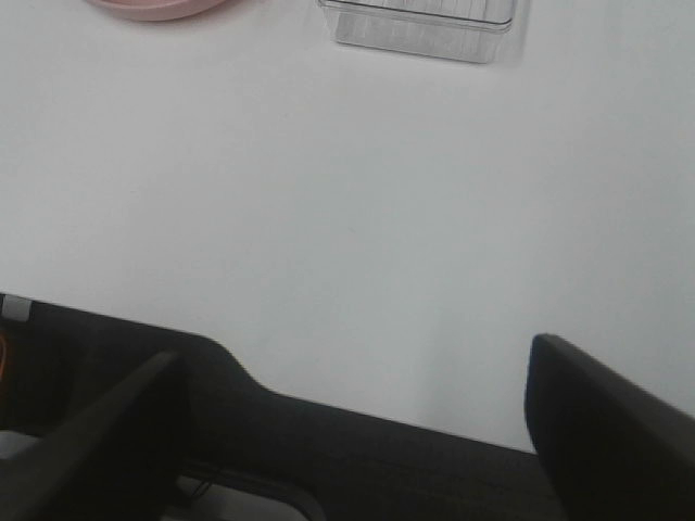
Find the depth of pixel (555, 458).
It's about 10.7 cm away.
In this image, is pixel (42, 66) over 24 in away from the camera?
No.
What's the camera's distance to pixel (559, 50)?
Approximately 39.0 cm.
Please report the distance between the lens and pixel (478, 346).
I'd say 33.8 cm.
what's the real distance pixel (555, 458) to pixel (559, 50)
About 35.2 cm, straight-line.
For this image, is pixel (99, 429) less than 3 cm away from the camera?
No.
